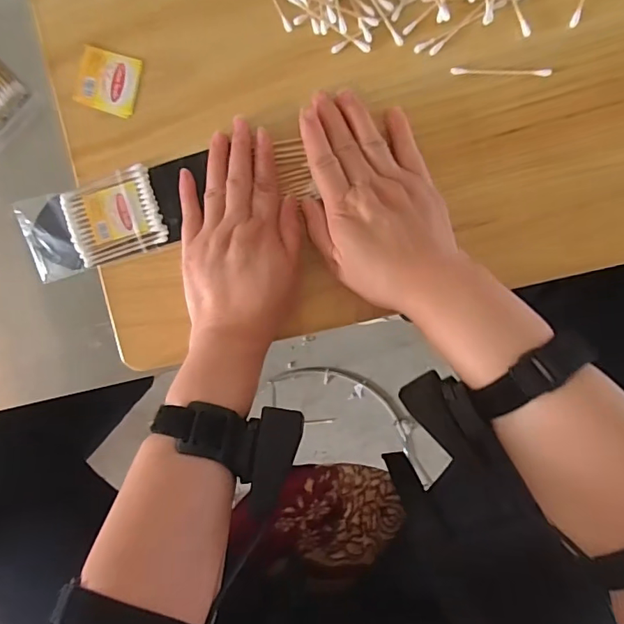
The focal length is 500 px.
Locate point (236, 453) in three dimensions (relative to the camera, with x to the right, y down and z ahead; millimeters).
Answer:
(-52, 96, 327)

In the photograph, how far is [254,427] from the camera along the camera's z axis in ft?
1.105

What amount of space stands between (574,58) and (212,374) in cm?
35.4

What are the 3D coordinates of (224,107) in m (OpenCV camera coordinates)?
(-0.069, -0.157, 0.384)

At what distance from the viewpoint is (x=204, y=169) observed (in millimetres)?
383

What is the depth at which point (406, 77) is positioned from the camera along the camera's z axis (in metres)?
0.392

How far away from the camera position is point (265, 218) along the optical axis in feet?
1.221

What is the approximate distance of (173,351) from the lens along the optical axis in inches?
15.87

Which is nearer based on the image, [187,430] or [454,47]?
[187,430]

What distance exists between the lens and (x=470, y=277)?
13.61 inches

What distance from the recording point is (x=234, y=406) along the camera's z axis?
13.17 inches

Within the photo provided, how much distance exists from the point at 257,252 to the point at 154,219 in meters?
0.091

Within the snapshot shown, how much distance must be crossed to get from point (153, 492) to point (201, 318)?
134mm

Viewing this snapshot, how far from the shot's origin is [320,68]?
0.388 m

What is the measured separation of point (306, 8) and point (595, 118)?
232mm

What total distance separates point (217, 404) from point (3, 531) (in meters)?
0.364

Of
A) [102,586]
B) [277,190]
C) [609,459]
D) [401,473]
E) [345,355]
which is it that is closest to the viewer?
[102,586]

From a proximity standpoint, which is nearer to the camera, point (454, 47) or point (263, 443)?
point (263, 443)

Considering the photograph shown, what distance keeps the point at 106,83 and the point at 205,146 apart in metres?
0.091

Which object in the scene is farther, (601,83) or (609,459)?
(601,83)

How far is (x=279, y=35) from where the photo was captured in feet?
1.258

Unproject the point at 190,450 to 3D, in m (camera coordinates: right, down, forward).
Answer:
(-0.079, 0.088, 0.305)

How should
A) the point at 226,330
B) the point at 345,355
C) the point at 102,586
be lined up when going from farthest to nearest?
the point at 345,355 > the point at 226,330 > the point at 102,586
